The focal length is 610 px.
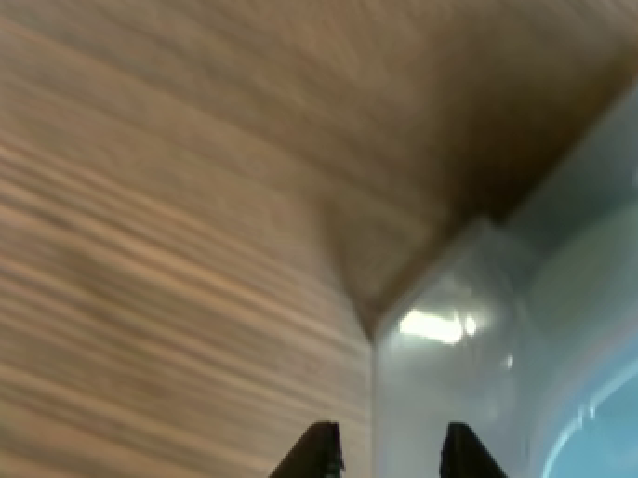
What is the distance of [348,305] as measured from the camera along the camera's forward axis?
21.3 centimetres

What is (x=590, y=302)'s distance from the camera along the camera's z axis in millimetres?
152

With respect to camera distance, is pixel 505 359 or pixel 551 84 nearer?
pixel 551 84

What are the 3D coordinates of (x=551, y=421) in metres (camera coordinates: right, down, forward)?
(0.054, 0.042, 0.133)

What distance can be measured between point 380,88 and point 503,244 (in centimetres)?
7.1

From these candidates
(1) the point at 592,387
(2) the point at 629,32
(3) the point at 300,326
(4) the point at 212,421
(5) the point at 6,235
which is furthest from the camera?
(4) the point at 212,421

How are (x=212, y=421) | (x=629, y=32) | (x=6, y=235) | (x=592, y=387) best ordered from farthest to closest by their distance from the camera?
(x=212, y=421) > (x=6, y=235) > (x=629, y=32) > (x=592, y=387)

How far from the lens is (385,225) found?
7.61 inches

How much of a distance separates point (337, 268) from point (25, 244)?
0.312 feet

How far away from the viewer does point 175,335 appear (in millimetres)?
218

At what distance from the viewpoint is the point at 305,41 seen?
15.8cm

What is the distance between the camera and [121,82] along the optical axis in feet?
0.538

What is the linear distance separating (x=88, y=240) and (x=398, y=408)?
135 mm

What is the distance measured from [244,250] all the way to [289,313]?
0.102ft

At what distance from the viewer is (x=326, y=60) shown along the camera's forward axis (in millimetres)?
161

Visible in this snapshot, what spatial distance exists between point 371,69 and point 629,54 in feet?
0.242

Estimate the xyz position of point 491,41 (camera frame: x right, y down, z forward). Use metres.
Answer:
(0.047, -0.053, 0.159)

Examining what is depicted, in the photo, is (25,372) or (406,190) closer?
(406,190)

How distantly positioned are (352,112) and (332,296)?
6.9 cm

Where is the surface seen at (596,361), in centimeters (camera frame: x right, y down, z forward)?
(6.4, 2.8, 13.2)

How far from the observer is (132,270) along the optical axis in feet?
0.658

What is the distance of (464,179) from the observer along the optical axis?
184 millimetres
